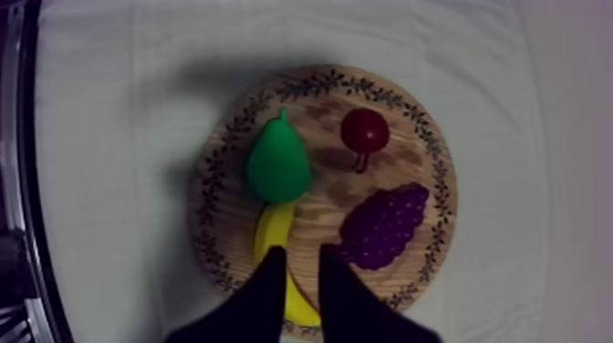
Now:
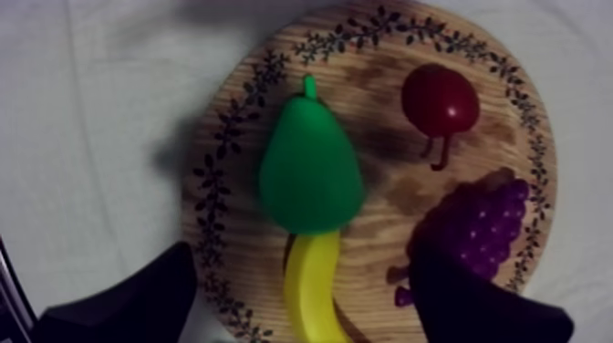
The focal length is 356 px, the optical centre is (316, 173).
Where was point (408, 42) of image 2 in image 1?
[347, 93]
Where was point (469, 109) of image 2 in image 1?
[381, 133]
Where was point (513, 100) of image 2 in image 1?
[420, 135]
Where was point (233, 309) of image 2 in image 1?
[215, 260]
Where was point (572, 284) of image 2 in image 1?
[482, 285]
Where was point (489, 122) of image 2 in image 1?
[402, 149]
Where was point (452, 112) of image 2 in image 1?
[370, 135]
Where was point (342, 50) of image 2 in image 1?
[305, 94]
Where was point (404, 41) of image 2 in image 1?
[345, 92]
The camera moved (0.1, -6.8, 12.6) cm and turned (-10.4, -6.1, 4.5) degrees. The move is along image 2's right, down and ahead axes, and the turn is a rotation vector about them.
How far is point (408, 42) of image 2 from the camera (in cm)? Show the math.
Same point in image 1: (347, 93)
Lens distortion: too large to triangulate
Depth ≈ 22.6 cm
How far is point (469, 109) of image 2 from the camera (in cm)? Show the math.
Same point in image 1: (381, 133)
Lens distortion: too large to triangulate
Depth ≈ 20.2 cm
